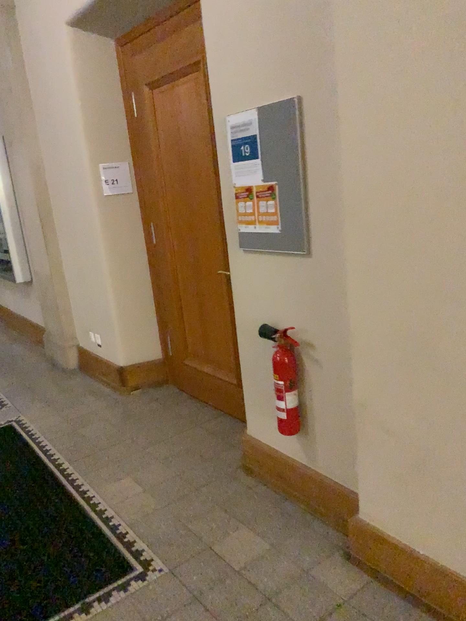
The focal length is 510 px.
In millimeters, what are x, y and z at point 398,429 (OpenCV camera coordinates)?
(570, 432, 1766)

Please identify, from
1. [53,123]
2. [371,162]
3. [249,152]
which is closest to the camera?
[371,162]

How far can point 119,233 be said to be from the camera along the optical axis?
382cm

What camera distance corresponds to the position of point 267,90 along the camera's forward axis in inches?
80.7

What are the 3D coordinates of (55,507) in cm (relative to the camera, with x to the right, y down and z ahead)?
(-90, 104, 262)

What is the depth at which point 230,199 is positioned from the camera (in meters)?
2.36

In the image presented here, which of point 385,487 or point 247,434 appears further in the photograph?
point 247,434

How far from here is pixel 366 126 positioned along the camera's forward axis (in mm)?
1587

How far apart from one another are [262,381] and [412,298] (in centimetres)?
109

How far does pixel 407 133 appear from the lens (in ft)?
4.84

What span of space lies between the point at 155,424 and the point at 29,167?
2.73 metres

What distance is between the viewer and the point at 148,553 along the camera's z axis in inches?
87.8

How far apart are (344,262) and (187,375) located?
225cm

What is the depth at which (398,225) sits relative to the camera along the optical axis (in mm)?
1575

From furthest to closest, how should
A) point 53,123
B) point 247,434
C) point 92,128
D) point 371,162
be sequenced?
point 53,123
point 92,128
point 247,434
point 371,162

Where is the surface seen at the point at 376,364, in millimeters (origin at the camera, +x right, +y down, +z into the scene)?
(506, 211, 1803)

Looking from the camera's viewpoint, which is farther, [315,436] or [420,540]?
[315,436]

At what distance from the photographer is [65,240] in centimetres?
442

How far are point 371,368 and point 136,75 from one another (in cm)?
268

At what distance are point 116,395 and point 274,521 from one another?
1992 mm

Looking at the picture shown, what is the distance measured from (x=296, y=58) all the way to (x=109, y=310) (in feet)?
8.41

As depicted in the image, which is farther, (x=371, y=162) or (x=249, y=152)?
(x=249, y=152)

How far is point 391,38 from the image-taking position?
4.78ft
